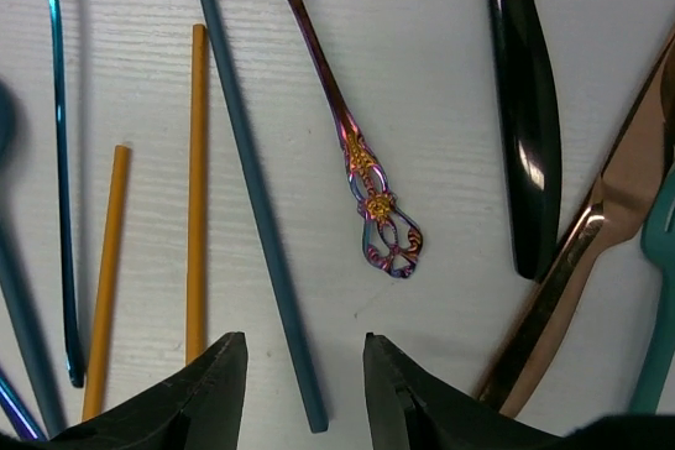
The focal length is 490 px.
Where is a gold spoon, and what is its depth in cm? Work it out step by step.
Location: (618, 203)
Edge pixels: (590, 191), (643, 220)
Size in pixels = sqrt((643 - 590)^2 + (220 - 191)^2) = 60 px
Real size ≈ 1.9 cm
Depth = focal length * real size / size in pixels = 490 * 1.9 / 60 = 15.5 cm
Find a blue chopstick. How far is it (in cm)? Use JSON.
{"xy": [250, 161], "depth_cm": 16.7}
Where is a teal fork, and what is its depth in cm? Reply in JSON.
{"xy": [673, 225], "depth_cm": 15.1}
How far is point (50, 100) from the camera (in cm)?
17.4
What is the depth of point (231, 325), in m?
0.184
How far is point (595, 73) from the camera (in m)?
0.148
